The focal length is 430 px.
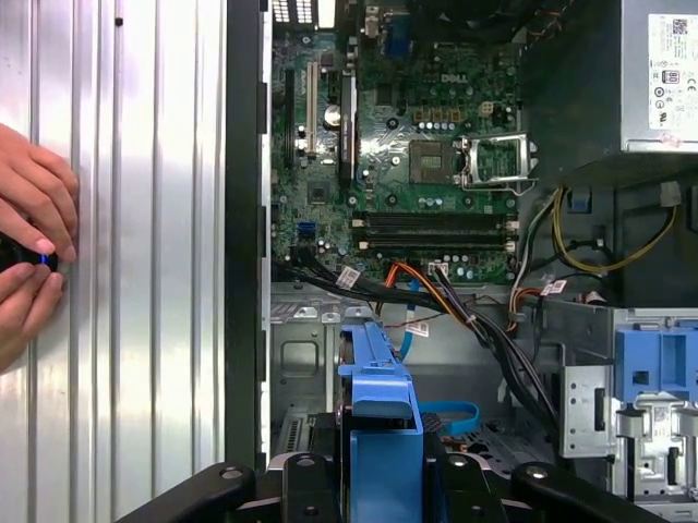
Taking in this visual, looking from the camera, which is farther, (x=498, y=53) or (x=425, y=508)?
(x=498, y=53)

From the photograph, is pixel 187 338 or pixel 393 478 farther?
pixel 187 338

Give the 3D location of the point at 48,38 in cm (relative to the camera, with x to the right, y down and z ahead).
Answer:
(-29.5, -22.6, 42.5)

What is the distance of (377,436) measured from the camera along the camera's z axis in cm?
12.3

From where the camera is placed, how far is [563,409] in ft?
0.928

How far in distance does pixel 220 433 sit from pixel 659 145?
1.441ft

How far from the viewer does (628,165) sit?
325 millimetres

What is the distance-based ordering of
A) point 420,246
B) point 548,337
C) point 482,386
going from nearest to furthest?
point 548,337 → point 420,246 → point 482,386

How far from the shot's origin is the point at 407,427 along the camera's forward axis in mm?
128

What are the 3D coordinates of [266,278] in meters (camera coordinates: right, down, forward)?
(-0.049, 0.007, 0.269)

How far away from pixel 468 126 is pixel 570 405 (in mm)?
271

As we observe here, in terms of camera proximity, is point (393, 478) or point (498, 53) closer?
point (393, 478)

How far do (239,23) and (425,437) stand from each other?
251mm

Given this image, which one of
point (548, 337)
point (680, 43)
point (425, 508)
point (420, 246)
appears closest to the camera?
point (425, 508)

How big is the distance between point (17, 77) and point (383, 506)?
20.36 inches

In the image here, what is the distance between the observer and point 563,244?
0.402 metres

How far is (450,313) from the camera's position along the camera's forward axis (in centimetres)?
36.9

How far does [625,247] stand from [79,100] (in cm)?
56.3

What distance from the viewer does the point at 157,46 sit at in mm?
430

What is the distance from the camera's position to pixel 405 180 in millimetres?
422

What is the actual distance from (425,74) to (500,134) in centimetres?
9.4

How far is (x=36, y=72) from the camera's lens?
16.68 inches

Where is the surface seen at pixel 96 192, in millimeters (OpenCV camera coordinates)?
(-248, -74, 427)
